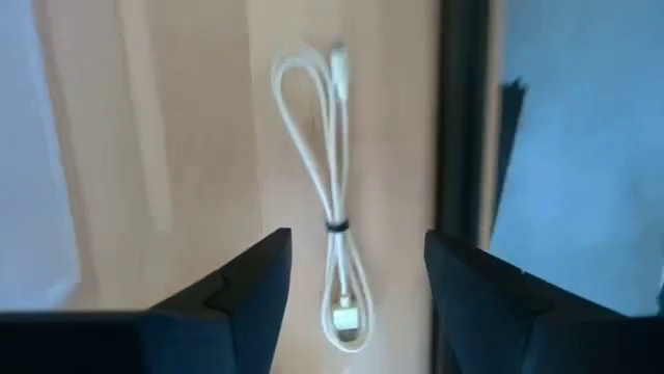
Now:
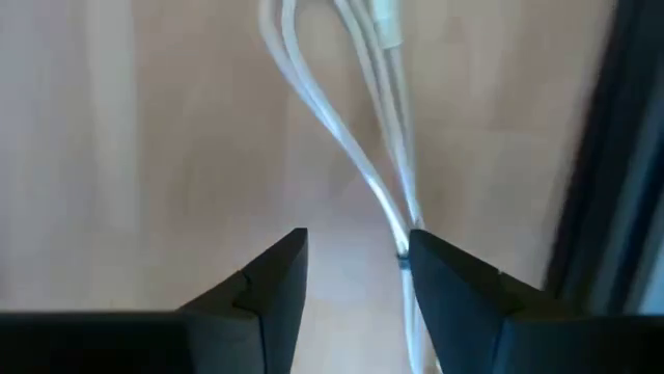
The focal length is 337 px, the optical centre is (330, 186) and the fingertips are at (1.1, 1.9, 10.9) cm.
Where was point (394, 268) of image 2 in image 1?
[323, 231]
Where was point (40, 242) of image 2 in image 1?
[115, 241]
